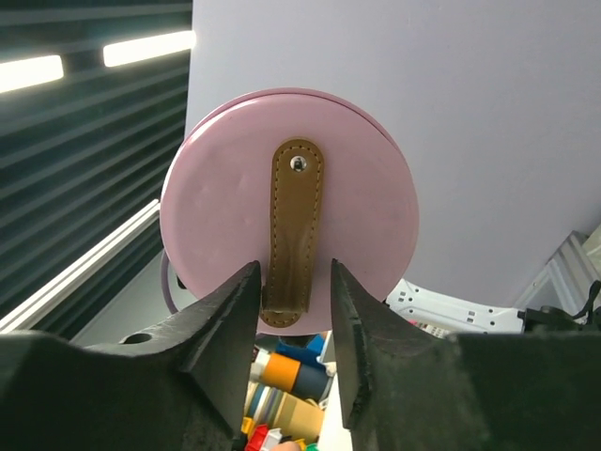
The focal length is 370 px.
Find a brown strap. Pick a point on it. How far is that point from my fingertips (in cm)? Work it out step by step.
Where the fingertips would meet: pixel (294, 269), depth ≈ 14.9 cm
Brown strap: pixel (296, 234), depth ≈ 14.0 cm
Ahead = object depth − fingertip depth = 14.0 − 14.9 = -0.9 cm
Right of the fingertips ≈ 0.1 cm
Down from the fingertips ≈ -1.4 cm
Distance = √(ahead² + right² + down²) = √((-0.9)² + 0.1² + (-1.4)²) = 1.7 cm
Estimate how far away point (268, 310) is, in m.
0.153
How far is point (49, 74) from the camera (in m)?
2.010
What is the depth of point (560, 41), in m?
0.578
